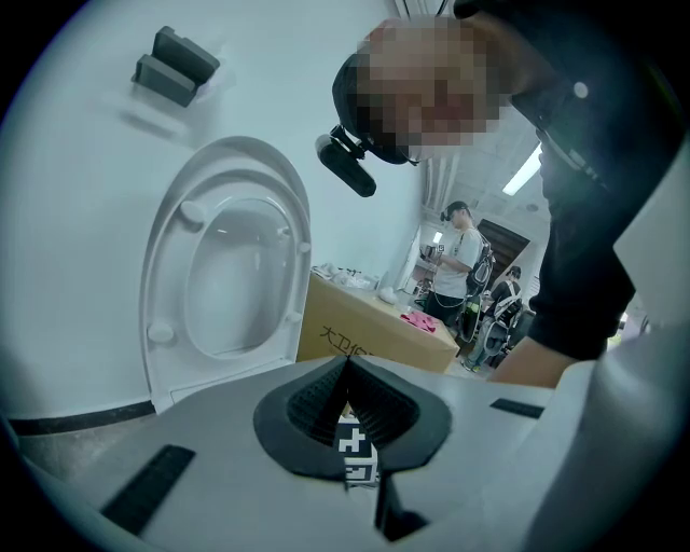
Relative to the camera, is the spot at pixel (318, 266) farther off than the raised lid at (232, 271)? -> yep
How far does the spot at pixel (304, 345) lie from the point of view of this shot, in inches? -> Roughly 34.8 in.
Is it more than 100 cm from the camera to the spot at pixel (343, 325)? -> nope
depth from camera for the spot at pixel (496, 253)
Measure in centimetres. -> Looks like 357.2 cm.
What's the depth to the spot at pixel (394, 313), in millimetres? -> Looks like 820 mm.
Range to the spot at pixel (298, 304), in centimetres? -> The depth is 44.1 cm.
